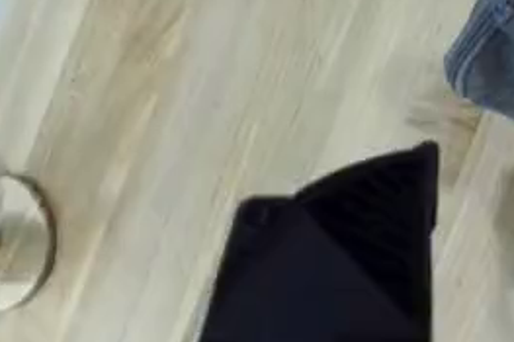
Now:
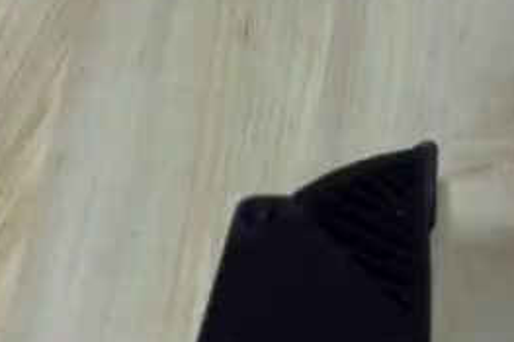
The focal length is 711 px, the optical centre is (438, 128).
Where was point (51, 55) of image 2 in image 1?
out of view
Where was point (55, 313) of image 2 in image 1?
[167, 141]
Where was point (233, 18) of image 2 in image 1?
out of view
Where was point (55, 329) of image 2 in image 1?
[166, 150]
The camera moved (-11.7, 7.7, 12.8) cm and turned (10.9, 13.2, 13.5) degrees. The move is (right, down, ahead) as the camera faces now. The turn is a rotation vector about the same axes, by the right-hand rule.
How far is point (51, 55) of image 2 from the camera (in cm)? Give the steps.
In image 1: out of view, so can't triangulate
Depth ≈ 33.5 cm
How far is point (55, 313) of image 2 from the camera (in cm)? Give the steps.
In image 1: (167, 141)
Lens distortion: small
With the camera's turn undone = (167, 141) rotated by (-10.9, -13.2, -13.5) degrees = (-25, 384)
Shift in x = -25 - 55 = -80 px
Pixels from centre = -25 - 438 = -463 px
Depth = (focal length * move right - pixels from centre * move ahead) / shift = (711 * (-11.7) - (-463) * 12.8) / (-80) = (-8318.7 - (-5926.4)) / (-80) = -2392.3 / (-80) = 29.9 cm
